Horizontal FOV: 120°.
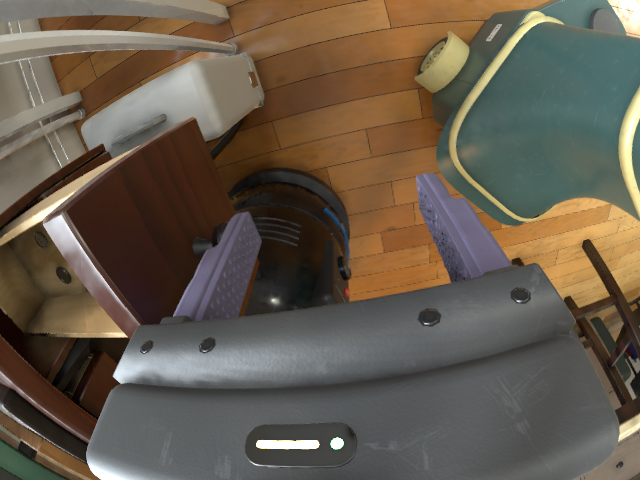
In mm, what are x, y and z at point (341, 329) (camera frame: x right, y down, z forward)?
(4, 19, 61)

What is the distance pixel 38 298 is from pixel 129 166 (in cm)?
34.4

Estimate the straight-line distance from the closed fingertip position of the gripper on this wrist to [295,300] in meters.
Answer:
0.374

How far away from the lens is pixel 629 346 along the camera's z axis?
1.010 metres

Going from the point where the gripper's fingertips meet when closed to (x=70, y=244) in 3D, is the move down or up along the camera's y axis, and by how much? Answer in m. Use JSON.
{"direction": "down", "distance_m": 0.017}

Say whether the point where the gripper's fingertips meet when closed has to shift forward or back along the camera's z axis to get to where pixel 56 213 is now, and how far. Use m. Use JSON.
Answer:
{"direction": "back", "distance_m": 0.076}

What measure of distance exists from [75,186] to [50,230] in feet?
0.304

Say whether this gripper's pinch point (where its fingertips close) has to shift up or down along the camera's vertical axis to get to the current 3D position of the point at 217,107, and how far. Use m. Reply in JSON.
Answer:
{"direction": "up", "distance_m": 0.192}

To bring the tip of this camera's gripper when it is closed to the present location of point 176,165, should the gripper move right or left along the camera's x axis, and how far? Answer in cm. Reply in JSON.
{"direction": "left", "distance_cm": 8.4}

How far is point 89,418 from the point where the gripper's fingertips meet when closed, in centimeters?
29.0

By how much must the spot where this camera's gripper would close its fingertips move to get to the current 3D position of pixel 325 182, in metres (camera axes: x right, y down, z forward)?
(0.008, -0.148, 0.702)

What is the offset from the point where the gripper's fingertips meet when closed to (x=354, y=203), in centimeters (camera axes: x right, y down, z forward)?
(9.4, -9.2, 73.8)

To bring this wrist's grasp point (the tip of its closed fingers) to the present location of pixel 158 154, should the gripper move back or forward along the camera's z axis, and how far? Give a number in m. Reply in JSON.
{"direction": "back", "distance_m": 0.019}

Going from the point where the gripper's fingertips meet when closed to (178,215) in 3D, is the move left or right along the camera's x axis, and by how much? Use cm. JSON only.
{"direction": "left", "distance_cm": 7.9}

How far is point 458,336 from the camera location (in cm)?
5.1

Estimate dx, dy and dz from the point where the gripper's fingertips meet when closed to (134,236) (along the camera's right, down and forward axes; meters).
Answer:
(-0.083, 0.014, -0.042)

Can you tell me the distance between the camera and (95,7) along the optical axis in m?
0.211

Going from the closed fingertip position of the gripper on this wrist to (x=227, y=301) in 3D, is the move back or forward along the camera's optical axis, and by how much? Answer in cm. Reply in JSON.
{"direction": "back", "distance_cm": 3.8}

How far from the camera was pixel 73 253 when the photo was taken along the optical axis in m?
0.085

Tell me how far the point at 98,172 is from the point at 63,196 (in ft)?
0.088
